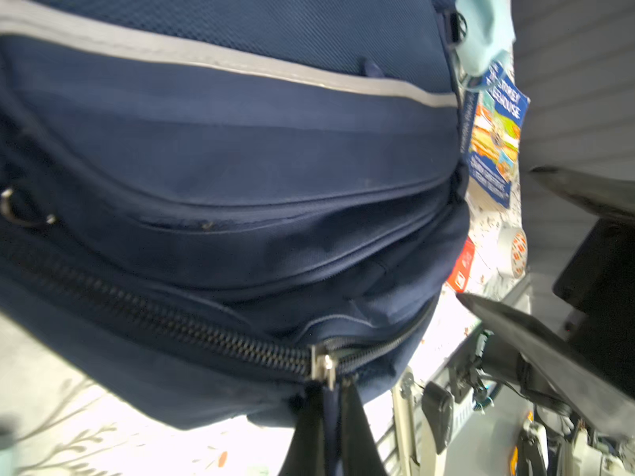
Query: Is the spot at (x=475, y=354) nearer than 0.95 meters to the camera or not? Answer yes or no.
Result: Yes.
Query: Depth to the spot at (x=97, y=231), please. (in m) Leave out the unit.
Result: 0.08
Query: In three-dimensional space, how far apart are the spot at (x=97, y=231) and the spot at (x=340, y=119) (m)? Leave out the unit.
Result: 0.10
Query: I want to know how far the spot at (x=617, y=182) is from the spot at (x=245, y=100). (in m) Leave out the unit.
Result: 0.15
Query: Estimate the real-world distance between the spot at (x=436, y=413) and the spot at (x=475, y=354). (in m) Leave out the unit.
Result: 0.20
